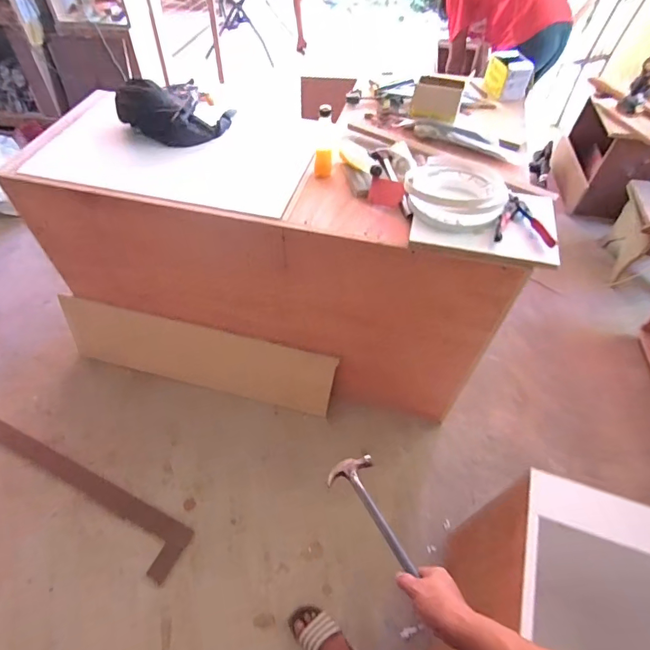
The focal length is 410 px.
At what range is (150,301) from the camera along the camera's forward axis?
4.742 ft

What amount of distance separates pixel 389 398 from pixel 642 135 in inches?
58.25

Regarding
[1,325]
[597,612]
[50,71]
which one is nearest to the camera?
[597,612]

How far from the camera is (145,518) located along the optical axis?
123.5 cm

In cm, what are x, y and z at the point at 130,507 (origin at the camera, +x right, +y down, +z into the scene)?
(-63.8, 59.8, 125.4)

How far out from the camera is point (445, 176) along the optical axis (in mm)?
1104

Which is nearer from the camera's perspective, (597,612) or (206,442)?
(597,612)

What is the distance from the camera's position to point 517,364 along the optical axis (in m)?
1.66

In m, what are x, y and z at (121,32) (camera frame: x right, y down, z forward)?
(-0.934, -1.320, 1.968)

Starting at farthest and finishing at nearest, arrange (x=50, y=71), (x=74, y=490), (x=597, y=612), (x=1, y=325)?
(x=50, y=71)
(x=1, y=325)
(x=74, y=490)
(x=597, y=612)

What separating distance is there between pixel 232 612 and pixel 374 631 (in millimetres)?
410

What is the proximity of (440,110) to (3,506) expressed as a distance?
5.980 ft

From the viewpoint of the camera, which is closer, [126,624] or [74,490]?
[126,624]

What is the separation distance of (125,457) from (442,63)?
2119 mm

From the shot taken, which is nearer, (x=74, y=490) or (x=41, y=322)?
(x=74, y=490)

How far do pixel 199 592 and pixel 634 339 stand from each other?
1843 millimetres

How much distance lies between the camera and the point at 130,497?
4.172 feet

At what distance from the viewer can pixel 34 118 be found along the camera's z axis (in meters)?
2.15

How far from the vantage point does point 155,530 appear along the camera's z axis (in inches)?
47.95

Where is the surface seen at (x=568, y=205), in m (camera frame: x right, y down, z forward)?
(1.247, -0.597, 2.222)

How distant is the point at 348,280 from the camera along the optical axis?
118.8cm

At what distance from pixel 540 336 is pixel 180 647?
1.65 meters

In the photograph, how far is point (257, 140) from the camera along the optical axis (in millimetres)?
1266
